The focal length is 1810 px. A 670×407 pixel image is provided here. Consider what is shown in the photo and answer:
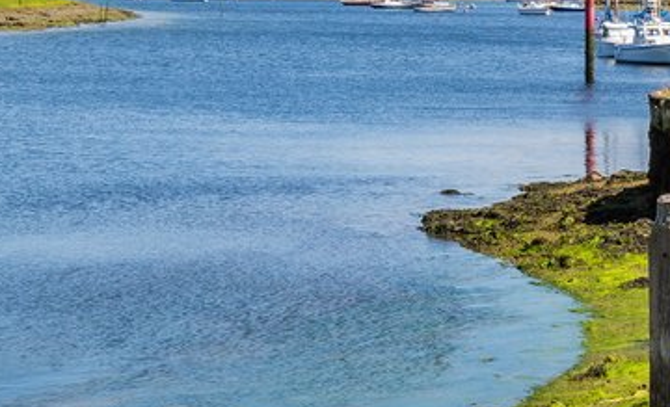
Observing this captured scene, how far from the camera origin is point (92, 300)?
104 feet

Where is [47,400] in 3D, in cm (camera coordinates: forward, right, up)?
(2396, -376, -258)

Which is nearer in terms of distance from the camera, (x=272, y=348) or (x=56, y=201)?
(x=272, y=348)

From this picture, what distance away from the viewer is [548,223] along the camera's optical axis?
37.6 meters

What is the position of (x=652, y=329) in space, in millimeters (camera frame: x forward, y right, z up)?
(11060, 1947, -777)

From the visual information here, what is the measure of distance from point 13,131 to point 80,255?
111ft

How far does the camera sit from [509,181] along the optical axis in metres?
49.6

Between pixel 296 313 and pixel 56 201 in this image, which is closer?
pixel 296 313

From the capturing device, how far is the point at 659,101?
37.0 m

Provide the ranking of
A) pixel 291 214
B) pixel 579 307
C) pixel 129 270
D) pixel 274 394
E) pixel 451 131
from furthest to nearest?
pixel 451 131
pixel 291 214
pixel 129 270
pixel 579 307
pixel 274 394

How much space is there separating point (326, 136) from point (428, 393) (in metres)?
44.2

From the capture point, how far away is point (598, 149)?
193 feet

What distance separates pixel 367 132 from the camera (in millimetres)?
68298

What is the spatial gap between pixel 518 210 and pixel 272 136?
94.8 feet

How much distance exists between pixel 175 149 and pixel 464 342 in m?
37.1

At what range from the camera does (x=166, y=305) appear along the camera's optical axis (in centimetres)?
3115

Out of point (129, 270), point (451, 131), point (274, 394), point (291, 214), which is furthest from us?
point (451, 131)

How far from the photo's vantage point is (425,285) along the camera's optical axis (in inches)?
1275

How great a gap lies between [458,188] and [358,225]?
7.29 meters

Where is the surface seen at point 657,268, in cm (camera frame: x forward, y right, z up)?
(1091, 196, -39)

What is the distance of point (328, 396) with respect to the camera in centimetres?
2351

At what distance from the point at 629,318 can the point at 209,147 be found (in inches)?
1479

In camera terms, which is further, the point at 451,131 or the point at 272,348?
the point at 451,131
